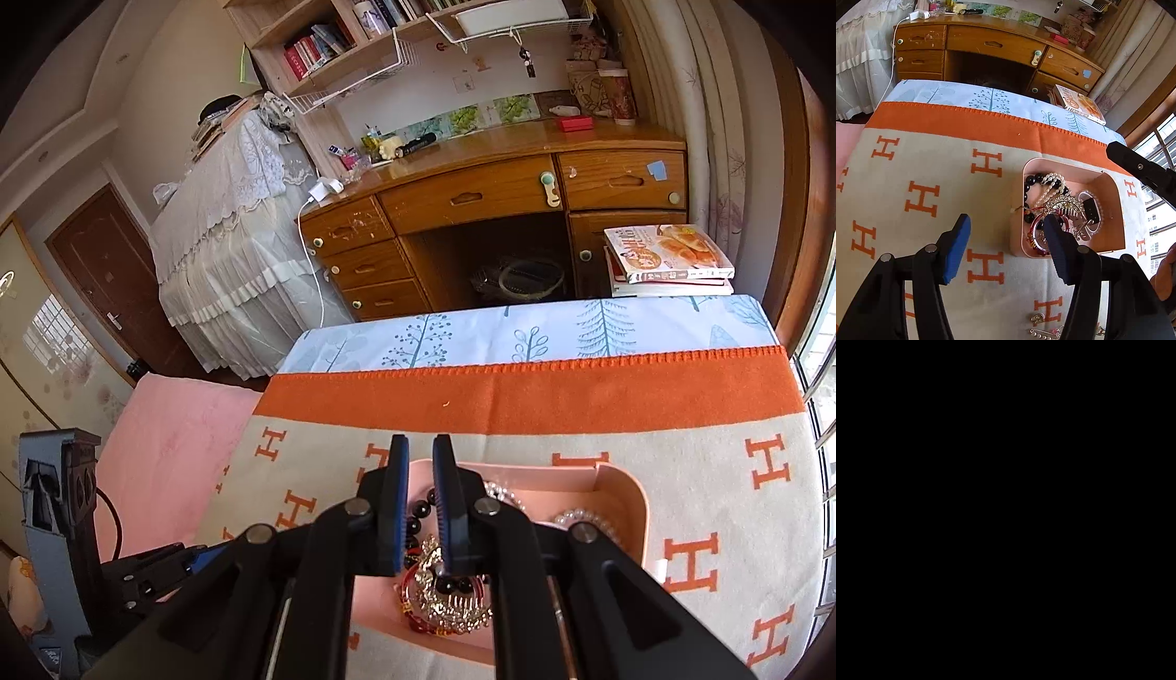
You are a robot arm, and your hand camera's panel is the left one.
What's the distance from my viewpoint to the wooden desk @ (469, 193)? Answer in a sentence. It's 72.8 cm away.
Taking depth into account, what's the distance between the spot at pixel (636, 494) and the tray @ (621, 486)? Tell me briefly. Roughly 1.7 cm.
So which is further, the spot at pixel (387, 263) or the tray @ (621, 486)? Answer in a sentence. The spot at pixel (387, 263) is deeper.
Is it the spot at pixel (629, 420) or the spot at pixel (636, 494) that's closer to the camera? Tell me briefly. The spot at pixel (636, 494), by the look of it.
